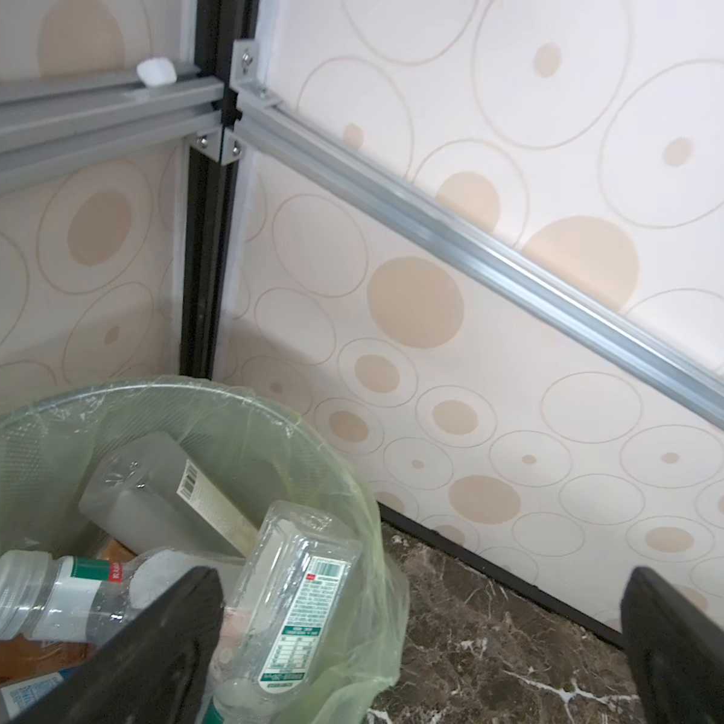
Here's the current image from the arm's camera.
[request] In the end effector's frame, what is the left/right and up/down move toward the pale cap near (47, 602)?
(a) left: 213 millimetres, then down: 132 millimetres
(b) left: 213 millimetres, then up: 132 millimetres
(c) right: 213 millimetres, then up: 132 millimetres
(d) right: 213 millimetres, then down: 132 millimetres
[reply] a
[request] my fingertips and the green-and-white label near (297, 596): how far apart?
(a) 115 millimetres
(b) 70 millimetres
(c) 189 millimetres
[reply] c
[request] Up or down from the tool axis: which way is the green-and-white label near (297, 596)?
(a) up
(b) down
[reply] b
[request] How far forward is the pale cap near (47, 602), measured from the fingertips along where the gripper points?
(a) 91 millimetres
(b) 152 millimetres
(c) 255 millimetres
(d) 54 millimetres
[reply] a
